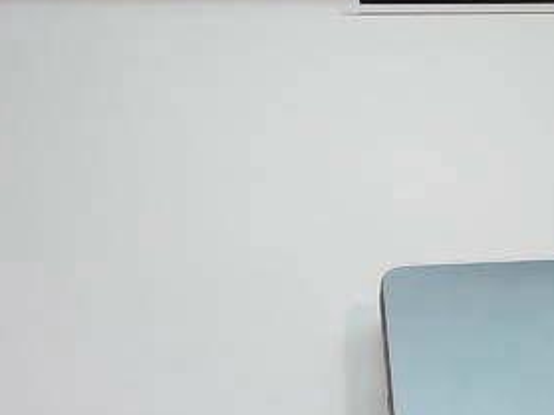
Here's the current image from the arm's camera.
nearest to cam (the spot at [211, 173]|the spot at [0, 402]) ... The spot at [0, 402]
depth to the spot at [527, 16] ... 56.9cm
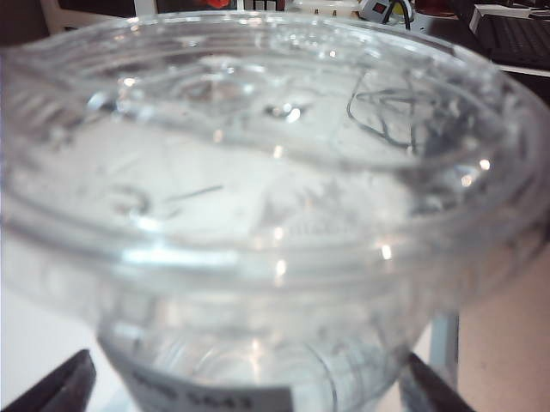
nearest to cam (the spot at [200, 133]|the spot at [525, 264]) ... The spot at [525, 264]
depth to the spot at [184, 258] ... 20.5cm
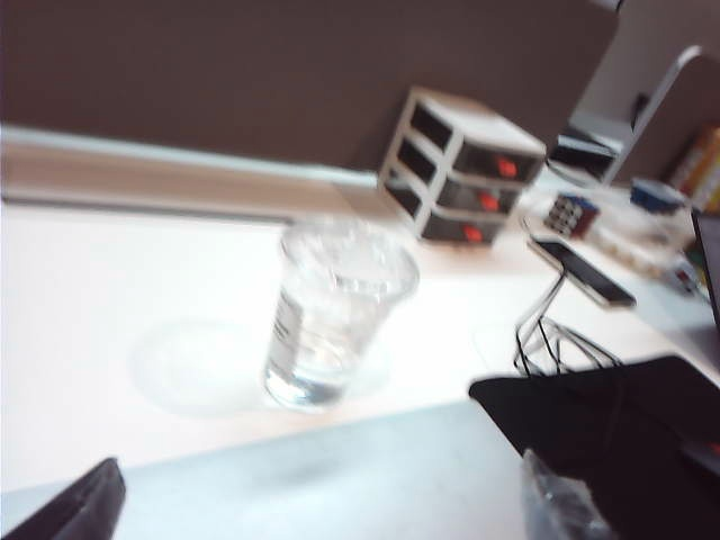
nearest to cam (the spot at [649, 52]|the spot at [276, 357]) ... The spot at [276, 357]
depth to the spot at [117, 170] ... 57.0cm
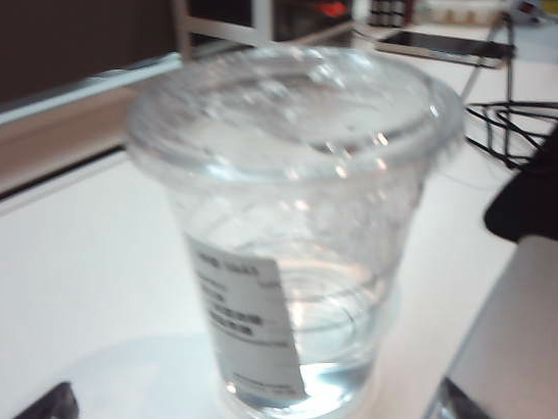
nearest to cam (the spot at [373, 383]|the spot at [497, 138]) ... The spot at [373, 383]
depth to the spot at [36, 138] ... 41.1cm
